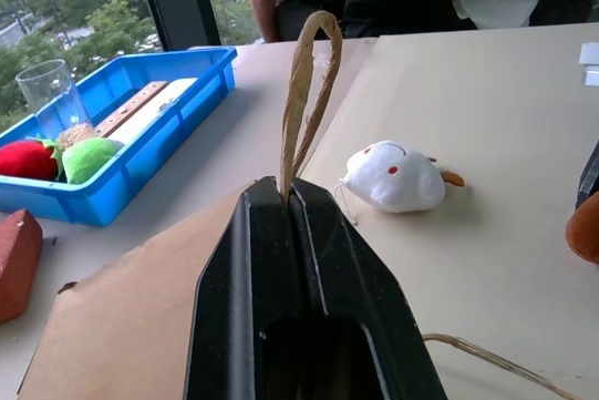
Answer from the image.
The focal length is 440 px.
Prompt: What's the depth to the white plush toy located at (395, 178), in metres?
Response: I'd say 0.340 metres.

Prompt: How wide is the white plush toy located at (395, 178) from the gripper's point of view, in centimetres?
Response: 5.3 centimetres, roughly.

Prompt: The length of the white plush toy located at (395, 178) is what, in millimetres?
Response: Estimated 78 millimetres.

